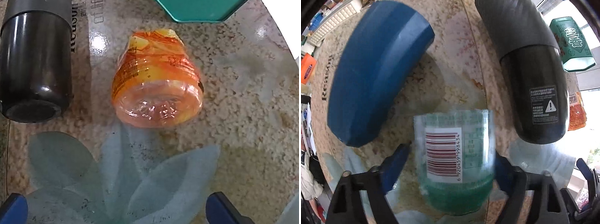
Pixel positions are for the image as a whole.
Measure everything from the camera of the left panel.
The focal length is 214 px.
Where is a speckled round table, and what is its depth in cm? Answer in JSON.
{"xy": [237, 140], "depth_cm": 16.2}
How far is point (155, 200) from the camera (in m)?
0.16
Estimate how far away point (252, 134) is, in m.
0.16
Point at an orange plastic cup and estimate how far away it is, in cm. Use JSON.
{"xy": [156, 81], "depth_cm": 12.0}
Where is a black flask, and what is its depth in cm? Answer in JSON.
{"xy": [34, 46], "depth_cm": 14.9}
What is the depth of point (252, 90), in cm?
17.0
